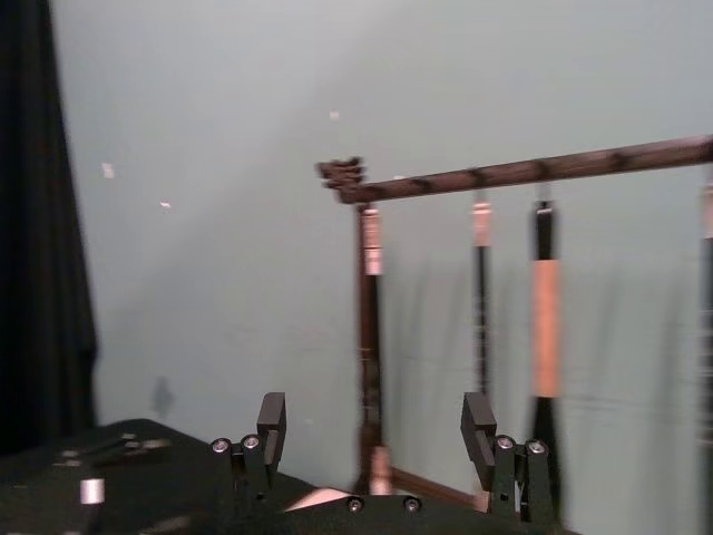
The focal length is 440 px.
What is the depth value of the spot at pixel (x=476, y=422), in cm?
Roughly 14.6 cm.

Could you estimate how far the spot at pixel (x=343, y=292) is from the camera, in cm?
Roughly 51.4 cm.

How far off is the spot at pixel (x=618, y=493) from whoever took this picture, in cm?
Roughly 35.1 cm.

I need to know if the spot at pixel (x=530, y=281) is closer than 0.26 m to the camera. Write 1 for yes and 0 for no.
0

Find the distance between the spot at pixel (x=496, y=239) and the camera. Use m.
Roughly 0.406 m.

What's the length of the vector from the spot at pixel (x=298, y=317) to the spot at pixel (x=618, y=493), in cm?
Roughly 37.0 cm.

